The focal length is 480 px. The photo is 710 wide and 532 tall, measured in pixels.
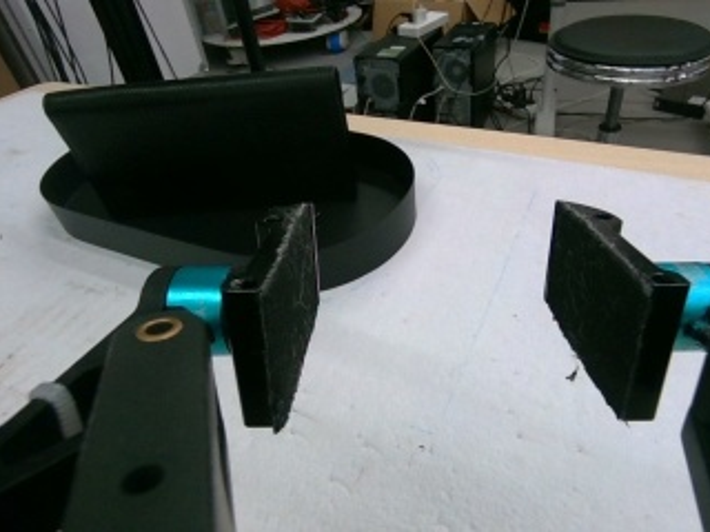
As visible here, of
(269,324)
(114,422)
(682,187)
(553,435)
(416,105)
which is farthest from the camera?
(416,105)

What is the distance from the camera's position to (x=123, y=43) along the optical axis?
4.402ft

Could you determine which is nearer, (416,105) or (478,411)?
(478,411)

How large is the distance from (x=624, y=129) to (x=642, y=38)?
926 millimetres

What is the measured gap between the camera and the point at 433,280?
0.916ft

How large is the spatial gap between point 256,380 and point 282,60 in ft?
9.83

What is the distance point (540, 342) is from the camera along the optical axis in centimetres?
23.3

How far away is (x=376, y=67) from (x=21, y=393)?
58.99 inches

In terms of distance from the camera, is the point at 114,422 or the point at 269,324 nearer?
the point at 114,422

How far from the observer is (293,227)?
0.10 meters

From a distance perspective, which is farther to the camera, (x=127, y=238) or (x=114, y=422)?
(x=127, y=238)

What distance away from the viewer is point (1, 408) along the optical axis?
0.25 m

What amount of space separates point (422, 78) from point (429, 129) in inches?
51.68

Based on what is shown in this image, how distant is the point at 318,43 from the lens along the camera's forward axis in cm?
297.8

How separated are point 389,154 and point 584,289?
27.6 cm

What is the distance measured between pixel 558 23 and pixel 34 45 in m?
1.78

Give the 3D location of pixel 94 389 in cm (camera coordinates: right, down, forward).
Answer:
(-3.9, 1.9, 7.6)

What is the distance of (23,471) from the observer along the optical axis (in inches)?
2.41

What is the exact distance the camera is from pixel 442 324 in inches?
9.89

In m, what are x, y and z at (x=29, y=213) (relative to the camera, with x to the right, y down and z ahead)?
(-0.257, -0.042, 0.404)

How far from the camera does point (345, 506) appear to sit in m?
0.19

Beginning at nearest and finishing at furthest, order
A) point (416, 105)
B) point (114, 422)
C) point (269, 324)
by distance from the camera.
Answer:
point (114, 422)
point (269, 324)
point (416, 105)

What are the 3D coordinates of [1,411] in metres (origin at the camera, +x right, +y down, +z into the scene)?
(-0.172, 0.071, 0.250)
